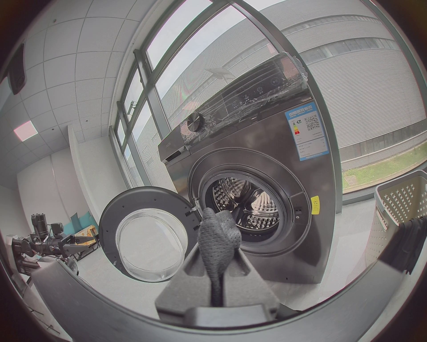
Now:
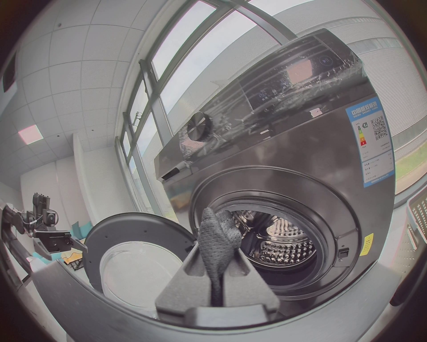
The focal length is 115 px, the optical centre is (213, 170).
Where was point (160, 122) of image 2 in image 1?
[155, 109]
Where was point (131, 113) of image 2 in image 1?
[125, 102]
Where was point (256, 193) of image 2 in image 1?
[232, 165]
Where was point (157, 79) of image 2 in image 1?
[152, 69]
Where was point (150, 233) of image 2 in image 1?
[158, 201]
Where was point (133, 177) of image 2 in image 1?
[129, 166]
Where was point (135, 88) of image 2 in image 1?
[129, 77]
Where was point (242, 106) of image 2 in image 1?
[222, 111]
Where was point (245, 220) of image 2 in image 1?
[233, 197]
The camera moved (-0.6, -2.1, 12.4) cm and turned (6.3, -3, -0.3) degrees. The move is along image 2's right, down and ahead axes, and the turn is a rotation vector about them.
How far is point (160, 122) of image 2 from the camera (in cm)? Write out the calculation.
Match in image 1: (155, 109)
Lens distortion: too large to triangulate
Estimated depth ≈ 133.4 cm
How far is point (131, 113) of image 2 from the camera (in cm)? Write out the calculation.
Match in image 1: (125, 102)
Lens distortion: too large to triangulate
Estimated depth ≈ 220.8 cm
